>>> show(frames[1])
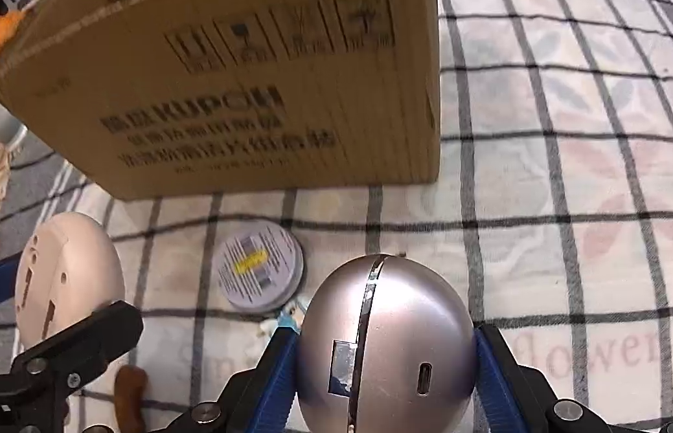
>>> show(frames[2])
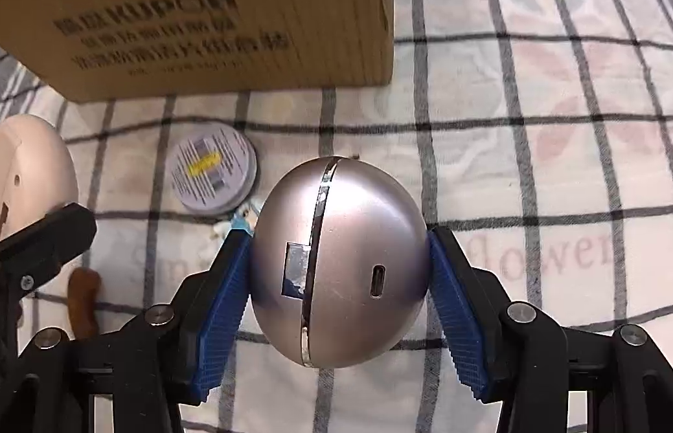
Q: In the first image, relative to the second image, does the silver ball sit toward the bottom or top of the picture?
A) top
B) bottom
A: B) bottom
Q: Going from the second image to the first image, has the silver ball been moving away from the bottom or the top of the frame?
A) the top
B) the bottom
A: A) the top
